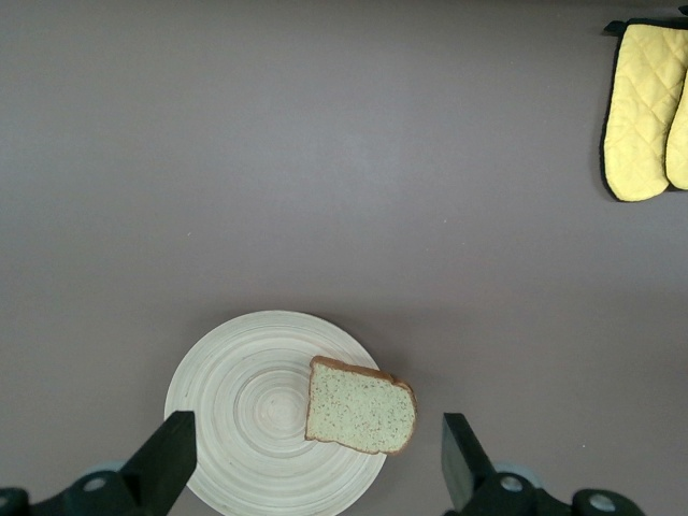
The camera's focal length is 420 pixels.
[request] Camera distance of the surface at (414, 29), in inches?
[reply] 21.0 in.
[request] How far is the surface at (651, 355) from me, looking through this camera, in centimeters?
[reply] 57.9 cm.
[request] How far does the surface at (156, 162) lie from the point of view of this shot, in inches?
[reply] 21.4 in.
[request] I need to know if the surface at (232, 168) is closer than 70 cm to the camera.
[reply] Yep.
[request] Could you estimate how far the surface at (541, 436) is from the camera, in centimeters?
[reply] 59.2 cm.
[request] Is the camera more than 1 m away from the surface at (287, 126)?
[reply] Nope.
